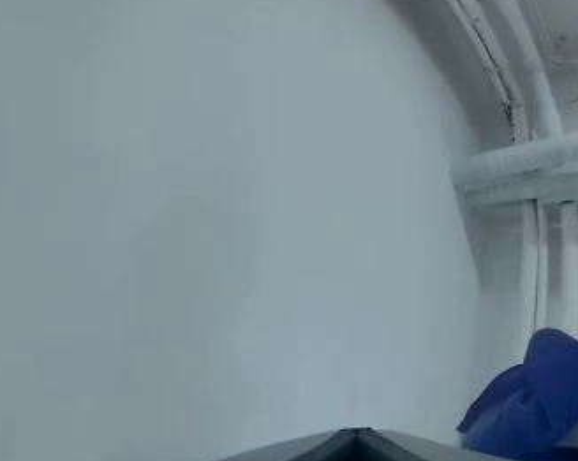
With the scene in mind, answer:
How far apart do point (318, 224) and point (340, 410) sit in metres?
0.527

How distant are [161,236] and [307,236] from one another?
33.5 centimetres

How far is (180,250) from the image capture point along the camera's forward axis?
1.734 feet

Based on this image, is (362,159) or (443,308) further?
(443,308)

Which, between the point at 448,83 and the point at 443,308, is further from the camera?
the point at 448,83

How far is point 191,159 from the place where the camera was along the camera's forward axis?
22.53 inches

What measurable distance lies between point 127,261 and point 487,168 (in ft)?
4.504

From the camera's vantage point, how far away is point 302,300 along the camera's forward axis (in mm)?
639

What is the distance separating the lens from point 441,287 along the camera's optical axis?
0.986 meters

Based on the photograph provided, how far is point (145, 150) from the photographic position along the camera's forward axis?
1.735 ft

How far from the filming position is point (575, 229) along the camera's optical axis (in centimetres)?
79.9

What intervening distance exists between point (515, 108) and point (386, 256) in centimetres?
139.7

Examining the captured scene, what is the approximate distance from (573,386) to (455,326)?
1.115 meters

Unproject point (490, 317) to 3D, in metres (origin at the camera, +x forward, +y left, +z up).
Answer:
(1.139, -1.108, -0.442)

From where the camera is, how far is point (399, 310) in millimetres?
814

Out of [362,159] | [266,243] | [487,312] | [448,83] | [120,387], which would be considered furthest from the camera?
[448,83]

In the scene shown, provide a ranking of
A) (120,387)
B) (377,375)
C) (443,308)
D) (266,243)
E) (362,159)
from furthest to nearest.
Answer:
(443,308) → (362,159) → (377,375) → (266,243) → (120,387)

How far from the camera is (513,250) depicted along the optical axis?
119.4 cm

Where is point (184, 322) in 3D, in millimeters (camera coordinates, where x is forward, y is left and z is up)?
(500, 210, -170)

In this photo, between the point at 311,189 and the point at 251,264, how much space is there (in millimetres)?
259

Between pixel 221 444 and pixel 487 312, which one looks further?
pixel 487 312

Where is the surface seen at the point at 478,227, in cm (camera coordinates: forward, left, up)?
(129.5, -106.5, 6.5)

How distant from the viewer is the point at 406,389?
77.0 centimetres
